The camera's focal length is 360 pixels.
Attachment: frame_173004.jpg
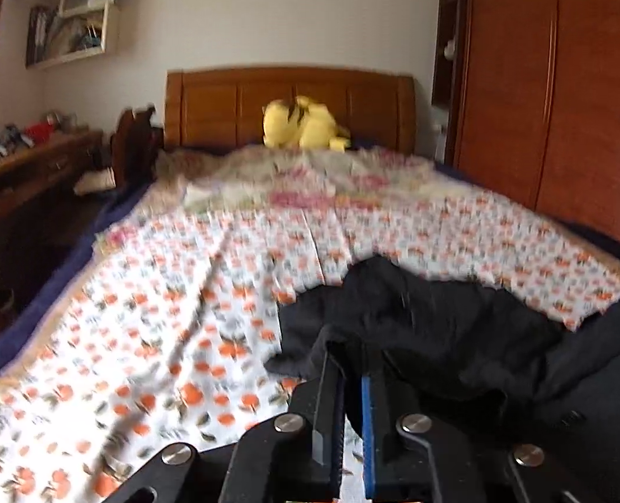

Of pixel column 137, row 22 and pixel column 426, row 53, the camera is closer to pixel column 137, row 22.
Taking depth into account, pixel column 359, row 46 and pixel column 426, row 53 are 0.44m apart.
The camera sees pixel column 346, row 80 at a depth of 1.90m.
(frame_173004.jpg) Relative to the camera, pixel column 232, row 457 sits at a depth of 0.07m.
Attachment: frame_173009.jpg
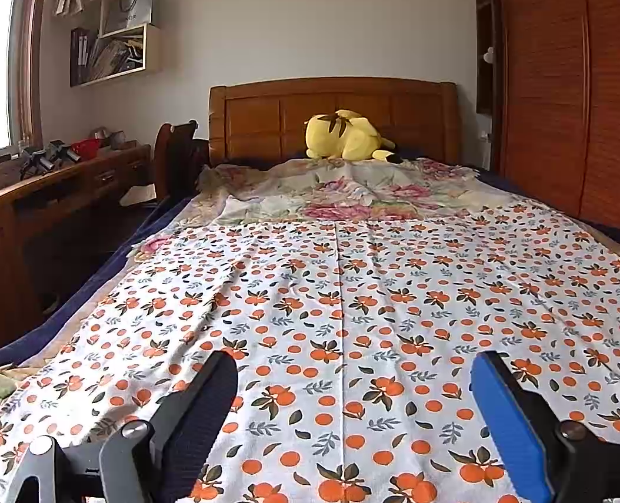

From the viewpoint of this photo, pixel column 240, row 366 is 0.48m away.
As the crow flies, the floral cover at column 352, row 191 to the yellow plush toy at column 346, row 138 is 0.47m.
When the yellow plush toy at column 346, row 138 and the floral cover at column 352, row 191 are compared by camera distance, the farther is the yellow plush toy.
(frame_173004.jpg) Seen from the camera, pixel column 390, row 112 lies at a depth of 2.01m.
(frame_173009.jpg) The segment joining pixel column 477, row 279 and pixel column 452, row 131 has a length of 1.56m.
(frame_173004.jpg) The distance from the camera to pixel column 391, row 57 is 1.94m.
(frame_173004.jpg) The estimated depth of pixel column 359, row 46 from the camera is 1.90m.
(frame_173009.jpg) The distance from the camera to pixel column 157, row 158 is 1.28m.
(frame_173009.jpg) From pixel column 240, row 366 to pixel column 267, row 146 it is 1.64m.
